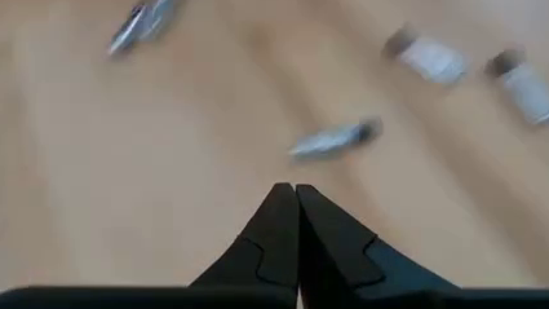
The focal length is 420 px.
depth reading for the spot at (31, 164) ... 23.6 cm
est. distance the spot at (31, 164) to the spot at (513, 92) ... 27.2 cm
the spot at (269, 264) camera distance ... 6.6 cm
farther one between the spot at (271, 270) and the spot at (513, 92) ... the spot at (513, 92)
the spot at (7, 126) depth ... 24.8 cm
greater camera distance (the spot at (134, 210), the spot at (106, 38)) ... the spot at (106, 38)
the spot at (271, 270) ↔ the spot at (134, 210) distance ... 17.2 cm
